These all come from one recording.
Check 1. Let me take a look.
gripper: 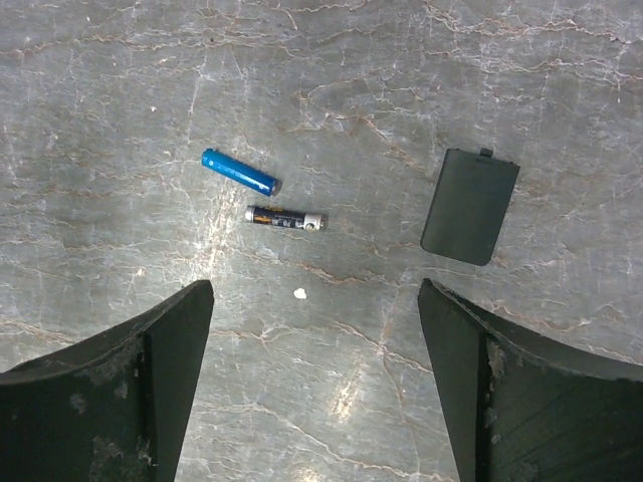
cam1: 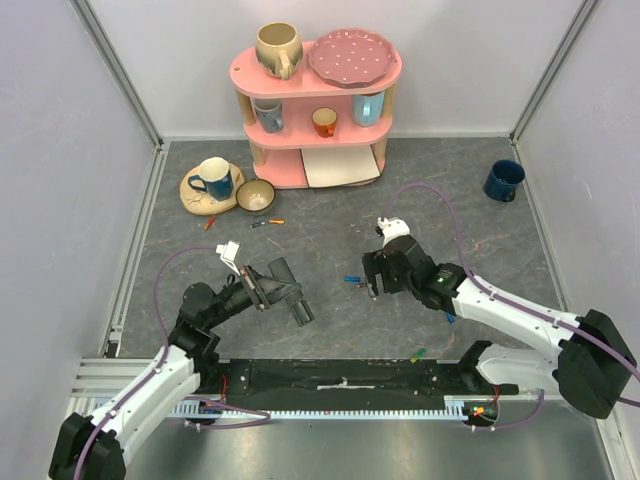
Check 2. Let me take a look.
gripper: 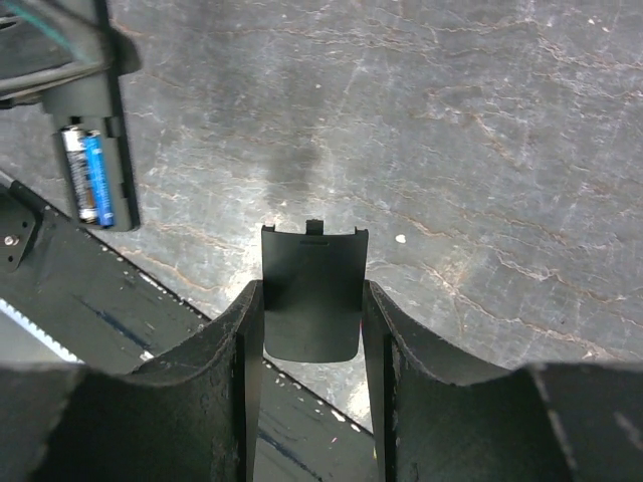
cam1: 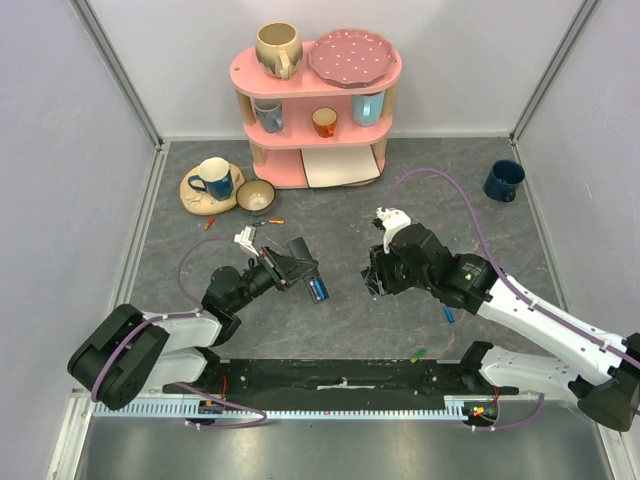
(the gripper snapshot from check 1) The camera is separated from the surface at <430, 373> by 22.5 centimetres.
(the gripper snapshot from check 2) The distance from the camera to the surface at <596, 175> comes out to 26.9 centimetres.
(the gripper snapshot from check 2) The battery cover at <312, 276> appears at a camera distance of 14.3 centimetres.
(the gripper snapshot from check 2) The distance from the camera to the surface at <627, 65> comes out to 25.8 centimetres.
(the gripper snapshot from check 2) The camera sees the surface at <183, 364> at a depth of 7.5 centimetres.
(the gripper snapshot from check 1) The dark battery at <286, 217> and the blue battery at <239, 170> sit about 3.6 centimetres from each other.
